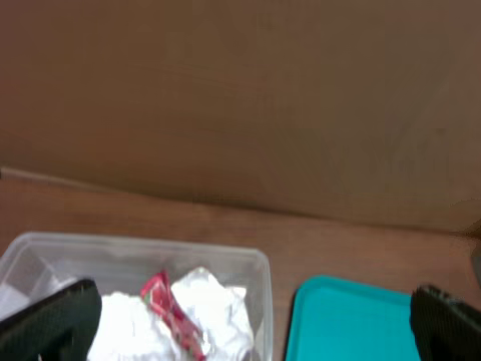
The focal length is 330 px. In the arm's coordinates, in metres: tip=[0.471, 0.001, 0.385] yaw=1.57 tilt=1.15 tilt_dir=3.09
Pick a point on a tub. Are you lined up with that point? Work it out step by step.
Tub: at (136, 250)
Going straight down, the gripper lands: below the picture
Offset right in the picture: about -0.118 m
Offset up in the picture: about 0.165 m
Picture right, in the arm's axes = (cos(yaw), sin(yaw)) = (cos(1.57), sin(1.57)) = (0.001, 1.000)
Picture up, in the arm's axes = (-sin(yaw), cos(yaw)) = (-1.000, 0.001)
Move = offset right * picture right + offset up * picture up = -0.118 * (0.001, 1.000) + 0.165 * (-1.000, 0.001) = (-0.165, -0.118) m
New position = tip + move = (0.471, 0.001) + (-0.165, -0.118) = (0.306, -0.117) m
Distance to move = sqrt((-0.165)^2 + (-0.118)^2) = 0.203 m
Lined up (within 0.02 m)? 0.203 >= 0.02, so no
